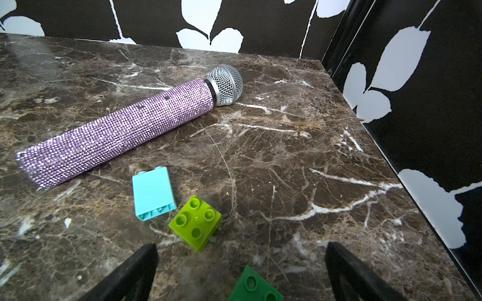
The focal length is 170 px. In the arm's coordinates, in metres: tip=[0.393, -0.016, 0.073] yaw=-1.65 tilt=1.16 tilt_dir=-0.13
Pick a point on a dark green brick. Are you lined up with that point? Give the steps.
Dark green brick: pixel (254, 287)
Spot straight below the gripper: (230, 269)
Offset right in the picture ~ 0.016 m
Offset up in the picture ~ -0.013 m
Picture right, in the arm's axes = (cos(yaw), sin(yaw)) = (cos(-1.65), sin(-1.65)) = (-0.079, -0.997)
Picture up, in the arm's axes = (-sin(yaw), cos(yaw)) = (0.997, -0.079)
Move = offset right * picture right + offset up * picture up = 0.016 * (-0.079, -0.997) + (-0.013) * (0.997, -0.079) = (-0.014, -0.015) m
Goal = tip + move = (0.393, -0.016) + (-0.014, -0.015) = (0.379, -0.031) m
Length of the move = sqrt((-0.014)**2 + (-0.015)**2) = 0.021 m
Lined up (within 0.02 m)? 0.021 >= 0.02, so no
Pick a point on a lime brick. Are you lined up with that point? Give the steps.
Lime brick: pixel (195, 223)
Spot straight below the gripper: (230, 269)
Offset right in the picture ~ -0.032 m
Offset up in the picture ~ 0.028 m
Picture right, in the arm's axes = (cos(yaw), sin(yaw)) = (cos(-1.65), sin(-1.65)) = (-0.079, -0.997)
Picture up, in the arm's axes = (-sin(yaw), cos(yaw)) = (0.997, -0.079)
Move = offset right * picture right + offset up * picture up = -0.032 * (-0.079, -0.997) + 0.028 * (0.997, -0.079) = (0.030, 0.030) m
Goal = tip + move = (0.393, -0.016) + (0.030, 0.030) = (0.423, 0.014) m
Length of the move = sqrt(0.030**2 + 0.030**2) = 0.042 m
Lined up (within 0.02 m)? 0.042 >= 0.02, so no
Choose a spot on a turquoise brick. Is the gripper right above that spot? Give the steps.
Turquoise brick: pixel (154, 195)
Spot straight below the gripper: (230, 269)
Offset right in the picture ~ -0.074 m
Offset up in the picture ~ 0.049 m
Picture right, in the arm's axes = (cos(yaw), sin(yaw)) = (cos(-1.65), sin(-1.65)) = (-0.079, -0.997)
Picture up, in the arm's axes = (-sin(yaw), cos(yaw)) = (0.997, -0.079)
Move = offset right * picture right + offset up * picture up = -0.074 * (-0.079, -0.997) + 0.049 * (0.997, -0.079) = (0.055, 0.070) m
Goal = tip + move = (0.393, -0.016) + (0.055, 0.070) = (0.448, 0.054) m
Length of the move = sqrt(0.055**2 + 0.070**2) = 0.089 m
Lined up (within 0.02 m)? 0.089 >= 0.02, so no
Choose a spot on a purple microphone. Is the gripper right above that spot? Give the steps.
Purple microphone: pixel (117, 135)
Spot straight below the gripper: (230, 269)
Offset right in the picture ~ -0.120 m
Offset up in the picture ~ 0.098 m
Picture right, in the arm's axes = (cos(yaw), sin(yaw)) = (cos(-1.65), sin(-1.65)) = (-0.079, -0.997)
Picture up, in the arm's axes = (-sin(yaw), cos(yaw)) = (0.997, -0.079)
Move = offset right * picture right + offset up * picture up = -0.120 * (-0.079, -0.997) + 0.098 * (0.997, -0.079) = (0.107, 0.112) m
Goal = tip + move = (0.393, -0.016) + (0.107, 0.112) = (0.500, 0.096) m
Length of the move = sqrt(0.107**2 + 0.112**2) = 0.155 m
Lined up (within 0.02 m)? 0.155 >= 0.02, so no
